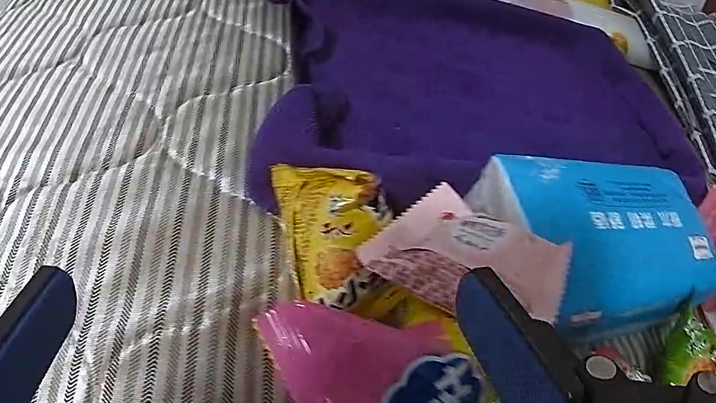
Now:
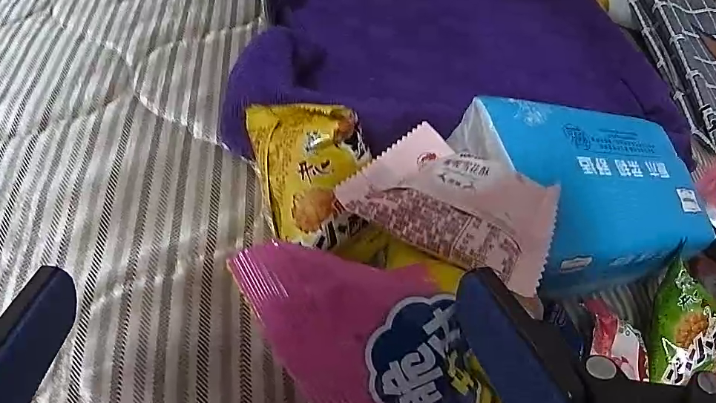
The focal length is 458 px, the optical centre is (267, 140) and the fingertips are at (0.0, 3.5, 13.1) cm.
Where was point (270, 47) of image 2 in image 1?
[295, 106]
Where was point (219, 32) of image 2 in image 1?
[246, 86]
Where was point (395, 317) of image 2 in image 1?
[409, 374]
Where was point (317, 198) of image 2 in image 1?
[339, 257]
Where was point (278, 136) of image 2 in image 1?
[303, 196]
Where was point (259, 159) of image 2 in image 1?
[284, 216]
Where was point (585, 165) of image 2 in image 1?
[598, 220]
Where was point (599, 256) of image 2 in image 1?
[610, 309]
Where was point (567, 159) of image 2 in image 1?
[581, 215]
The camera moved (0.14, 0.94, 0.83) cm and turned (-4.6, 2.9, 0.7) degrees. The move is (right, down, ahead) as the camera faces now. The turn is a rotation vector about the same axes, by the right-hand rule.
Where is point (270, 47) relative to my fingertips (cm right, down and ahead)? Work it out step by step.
In image 1: (295, 106)
Lens distortion: small
With the camera's turn undone = (295, 106) rotated by (4.6, -2.9, -0.7) degrees = (271, 69)
Parallax in y = 69 - 47 = 22 px
Pixels from centre = 69 - 140 = -71 px
Depth = (focal length * move down - pixels from centre * move ahead) / parallax = (458 * 0.94 - (-71) * 0.83) / 22 = (430.52 - (-58.93)) / 22 = 489.45 / 22 = 22.2 cm
Right of the camera = (x - centre x) * depth / focal length = (270 - 267) * 22.2 / 458 = 0.1 cm
Down from the camera = (y - centre y) * depth / focal length = (47 - 140) * 22.2 / 458 = -4.5 cm
Offset = (right, down, depth) - fingertips = (0.1, -4.5, 22.2) - (0.0, 3.5, 13.1) = (0.1, -8.0, 9.1) cm
Between the fingers? no
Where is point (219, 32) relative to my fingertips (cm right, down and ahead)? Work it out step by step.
In image 1: (246, 86)
Lens distortion: too large to triangulate
Estimated depth: about 28.1 cm
Right of the camera: about -3.0 cm
Down from the camera: about -6.8 cm
Offset = (right, down, depth) - fingertips = (-3.0, -6.8, 28.1) - (0.0, 3.5, 13.1) = (-3.0, -10.3, 15.0) cm
Between the fingers? no
